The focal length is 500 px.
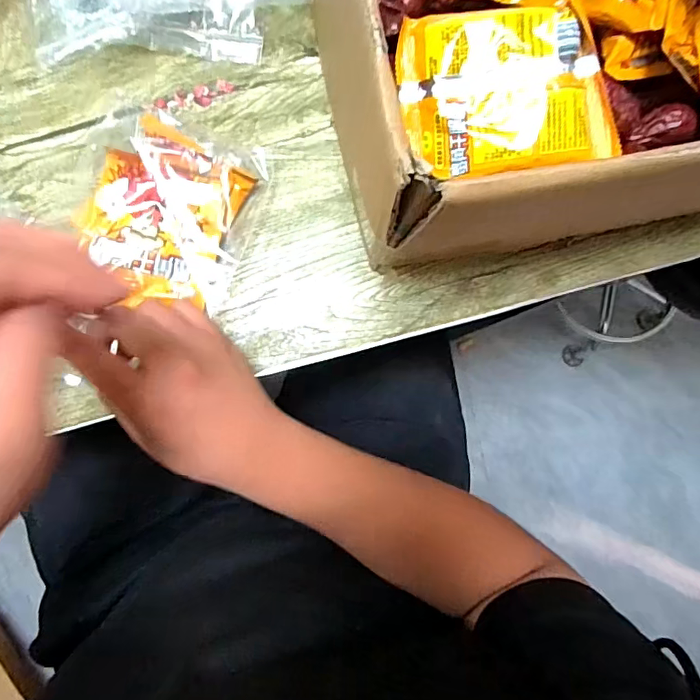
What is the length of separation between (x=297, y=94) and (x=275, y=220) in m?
0.10

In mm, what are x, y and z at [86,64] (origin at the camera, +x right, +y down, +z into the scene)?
(-211, -227, 381)

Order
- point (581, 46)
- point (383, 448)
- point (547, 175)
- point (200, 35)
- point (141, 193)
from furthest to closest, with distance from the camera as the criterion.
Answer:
point (383, 448) → point (200, 35) → point (141, 193) → point (581, 46) → point (547, 175)

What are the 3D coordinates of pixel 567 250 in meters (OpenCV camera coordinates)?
(0.163, -0.076, 0.394)

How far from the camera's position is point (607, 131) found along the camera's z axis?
297 millimetres

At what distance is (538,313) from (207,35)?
2.992ft

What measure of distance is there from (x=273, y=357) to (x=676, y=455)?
116.3cm

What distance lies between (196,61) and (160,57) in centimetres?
2.8

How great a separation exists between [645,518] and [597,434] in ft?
0.66

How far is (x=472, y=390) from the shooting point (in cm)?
112.3

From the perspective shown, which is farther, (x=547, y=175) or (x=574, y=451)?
(x=574, y=451)

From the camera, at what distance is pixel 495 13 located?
291 millimetres

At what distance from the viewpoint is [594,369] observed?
1125 mm

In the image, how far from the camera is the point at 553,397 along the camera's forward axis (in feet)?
3.71

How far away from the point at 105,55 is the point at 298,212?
200 millimetres

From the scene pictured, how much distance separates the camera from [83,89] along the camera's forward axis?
379mm

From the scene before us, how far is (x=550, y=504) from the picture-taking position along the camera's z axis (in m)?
1.11

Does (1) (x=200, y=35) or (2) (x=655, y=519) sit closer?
(1) (x=200, y=35)

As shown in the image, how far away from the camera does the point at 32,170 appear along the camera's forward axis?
0.37 metres

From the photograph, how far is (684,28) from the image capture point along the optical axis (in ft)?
0.99

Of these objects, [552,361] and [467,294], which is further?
[552,361]

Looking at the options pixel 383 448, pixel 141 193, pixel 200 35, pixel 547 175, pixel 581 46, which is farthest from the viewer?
pixel 383 448

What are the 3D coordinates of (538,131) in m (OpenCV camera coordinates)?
(0.106, -0.124, 0.295)
